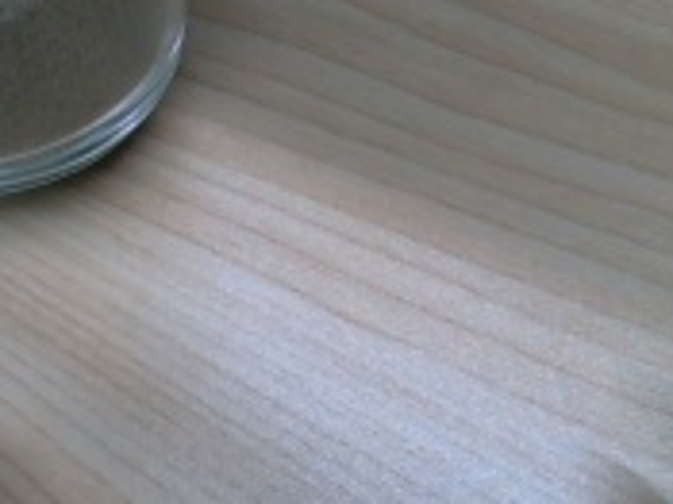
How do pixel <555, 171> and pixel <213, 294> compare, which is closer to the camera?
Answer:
Pixel <213, 294>
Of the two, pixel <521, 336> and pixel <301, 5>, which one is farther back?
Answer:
Pixel <301, 5>
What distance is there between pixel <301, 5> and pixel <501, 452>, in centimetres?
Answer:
About 11.4 cm
